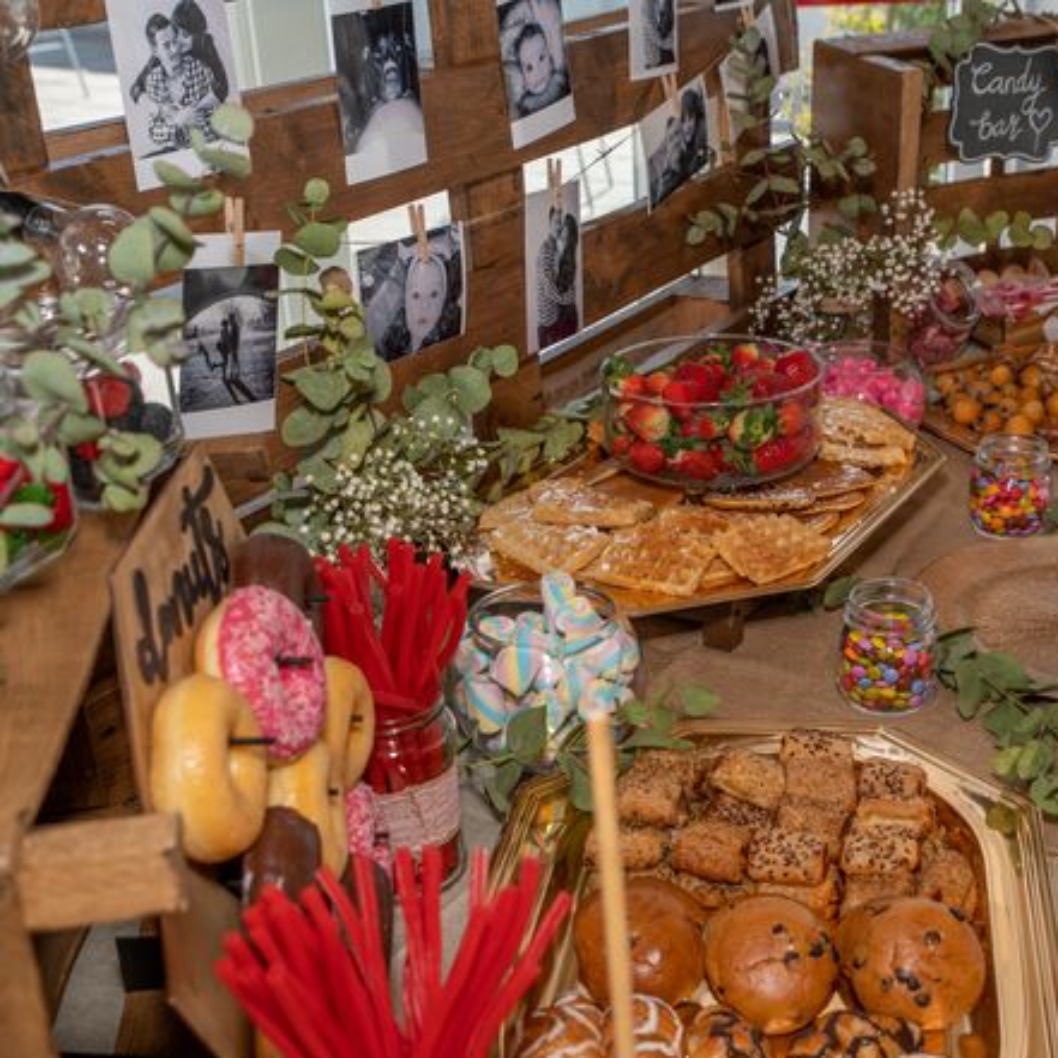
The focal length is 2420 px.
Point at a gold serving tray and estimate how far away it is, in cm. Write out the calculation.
Location: (744, 588)
Opposite edges: (481, 579), (936, 473)
Apparent size = √((936 − 481)² + (579 − 473)²) = 467 px
Physical size ≈ 41.8 cm
Depth = focal length × physical size / apparent size = 2420 × 41.8 / 467 = 216.6 cm
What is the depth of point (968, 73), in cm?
261.8
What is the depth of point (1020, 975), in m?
1.685
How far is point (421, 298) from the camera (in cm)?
213.0
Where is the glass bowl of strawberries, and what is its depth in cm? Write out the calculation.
Location: (711, 411)
Opposite edges: (605, 411), (816, 409)
Apparent size = √((816 − 605)² + (411 − 409)²) = 211 px
Physical size ≈ 19.2 cm
Depth = focal length × physical size / apparent size = 2420 × 19.2 / 211 = 220.2 cm
